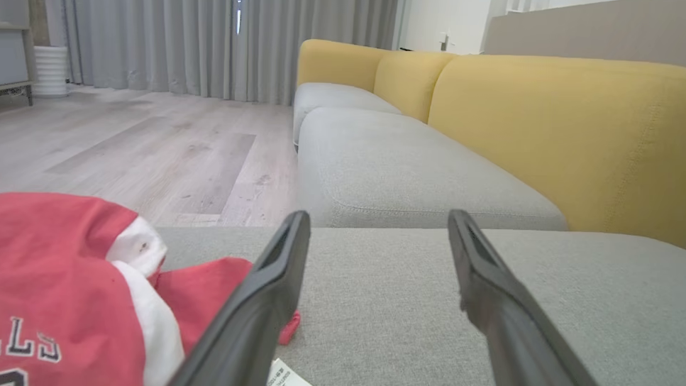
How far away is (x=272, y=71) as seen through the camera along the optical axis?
3.47 m

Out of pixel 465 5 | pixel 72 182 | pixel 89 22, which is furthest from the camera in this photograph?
pixel 89 22

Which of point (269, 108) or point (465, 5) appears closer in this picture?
point (465, 5)

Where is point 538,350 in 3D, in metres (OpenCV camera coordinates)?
(0.035, 0.028, 0.059)

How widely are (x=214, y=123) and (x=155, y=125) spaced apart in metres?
0.37

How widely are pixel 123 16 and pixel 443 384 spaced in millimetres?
3901

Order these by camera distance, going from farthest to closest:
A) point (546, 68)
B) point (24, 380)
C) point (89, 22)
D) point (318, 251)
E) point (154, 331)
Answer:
point (89, 22) → point (546, 68) → point (318, 251) → point (154, 331) → point (24, 380)

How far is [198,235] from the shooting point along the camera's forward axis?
0.42 meters

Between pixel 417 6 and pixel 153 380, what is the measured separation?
313.7 cm

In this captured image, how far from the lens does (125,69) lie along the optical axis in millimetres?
3284

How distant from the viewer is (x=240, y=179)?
158.2 centimetres

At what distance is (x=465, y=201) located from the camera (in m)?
0.68

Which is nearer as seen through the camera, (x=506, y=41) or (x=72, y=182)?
(x=72, y=182)

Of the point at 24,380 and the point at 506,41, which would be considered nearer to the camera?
the point at 24,380

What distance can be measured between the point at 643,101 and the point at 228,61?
133.83 inches

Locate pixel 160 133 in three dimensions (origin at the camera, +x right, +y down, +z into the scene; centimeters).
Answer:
(-105.2, -34.4, 210.3)

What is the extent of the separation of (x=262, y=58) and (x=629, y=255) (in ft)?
11.38

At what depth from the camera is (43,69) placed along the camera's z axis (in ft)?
8.26

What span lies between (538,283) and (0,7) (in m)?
3.42

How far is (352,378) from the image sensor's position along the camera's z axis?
23.6 centimetres

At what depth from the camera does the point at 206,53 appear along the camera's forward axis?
333.1cm

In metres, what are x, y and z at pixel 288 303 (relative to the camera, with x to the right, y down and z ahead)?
(-0.013, 0.027, 0.086)

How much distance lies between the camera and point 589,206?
0.71m
